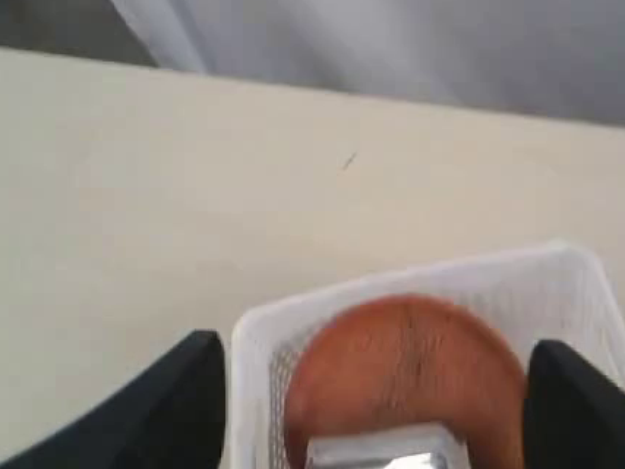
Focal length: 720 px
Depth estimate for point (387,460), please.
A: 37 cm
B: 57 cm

A

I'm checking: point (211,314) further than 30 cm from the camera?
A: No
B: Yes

B

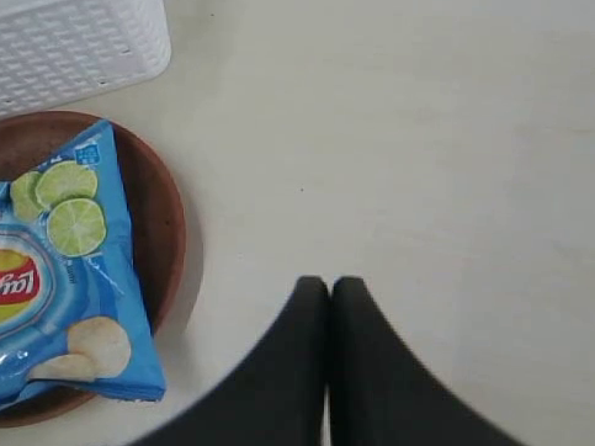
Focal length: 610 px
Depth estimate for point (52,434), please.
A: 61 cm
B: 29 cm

B

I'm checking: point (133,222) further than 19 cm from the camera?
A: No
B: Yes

B

